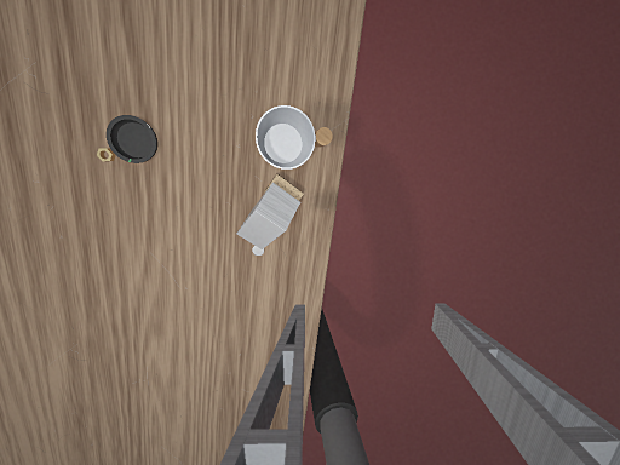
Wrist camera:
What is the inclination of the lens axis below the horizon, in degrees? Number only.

72

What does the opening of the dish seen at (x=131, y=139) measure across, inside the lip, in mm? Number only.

48

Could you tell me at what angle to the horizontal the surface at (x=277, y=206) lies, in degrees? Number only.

41

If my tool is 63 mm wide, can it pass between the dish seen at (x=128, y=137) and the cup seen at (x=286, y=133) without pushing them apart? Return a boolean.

true

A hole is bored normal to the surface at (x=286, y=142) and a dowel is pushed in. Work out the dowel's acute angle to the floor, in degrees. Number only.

90

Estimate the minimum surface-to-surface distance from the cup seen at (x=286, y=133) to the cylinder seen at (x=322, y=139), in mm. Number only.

8

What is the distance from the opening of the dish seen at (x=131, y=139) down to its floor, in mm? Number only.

10

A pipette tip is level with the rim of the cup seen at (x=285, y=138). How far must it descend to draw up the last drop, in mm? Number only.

75

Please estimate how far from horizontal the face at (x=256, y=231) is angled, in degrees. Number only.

49

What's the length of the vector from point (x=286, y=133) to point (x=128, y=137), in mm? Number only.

207

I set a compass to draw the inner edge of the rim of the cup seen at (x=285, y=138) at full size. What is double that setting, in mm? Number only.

65

